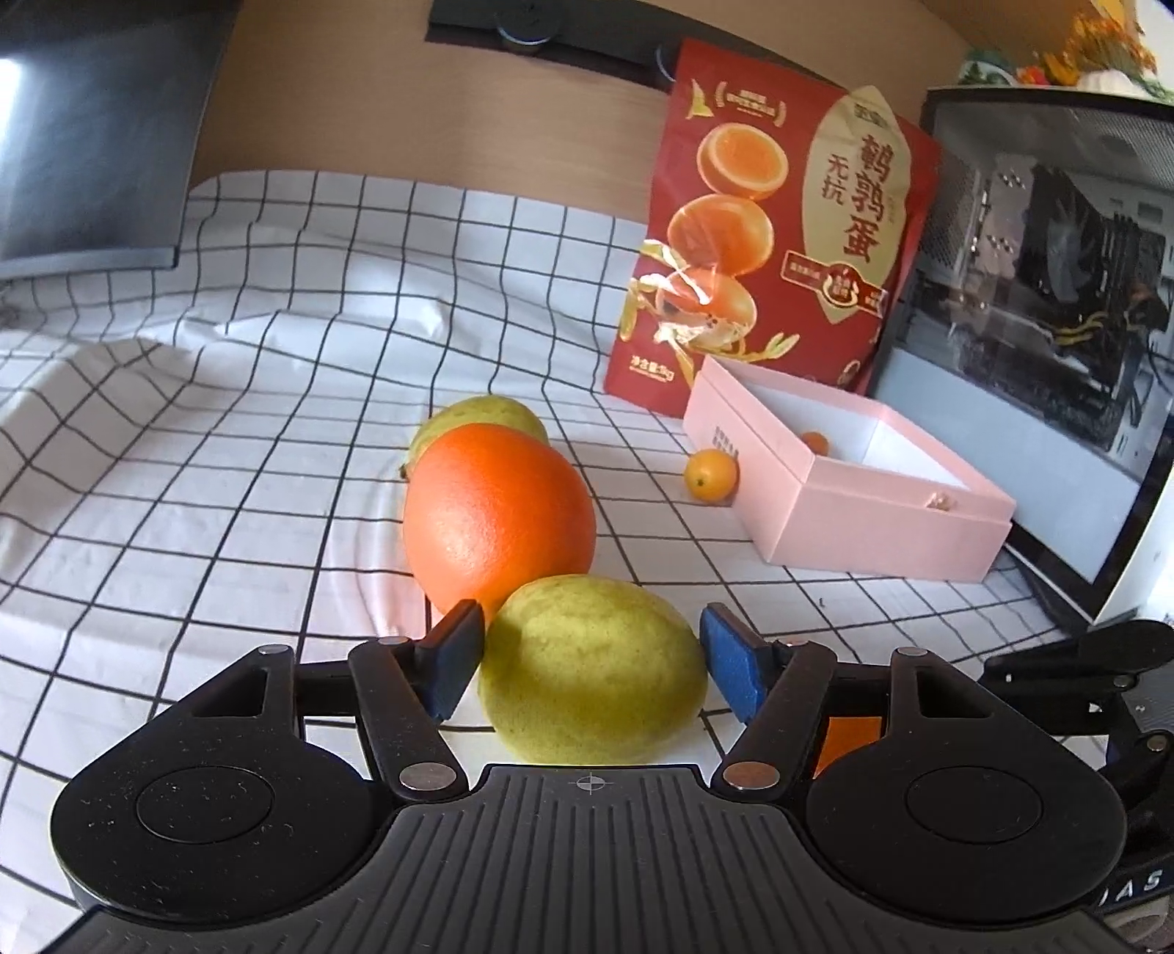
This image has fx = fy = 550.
(1) gripper aperture needed for the kumquat? (Unit: mm) Reply in plain English.
Solution: To fit around the kumquat, the fingers should spread 35 mm.
(2) Which object has the greater depth, the checked cloth or the yellow-green fruit? Reply in plain English.
Solution: Seen from the camera, of the checked cloth and the yellow-green fruit the further one is the checked cloth.
(3) Farther one, the large orange or the pink box? Reply in plain English.
Solution: As for the large orange and the pink box, the farther away is the pink box.
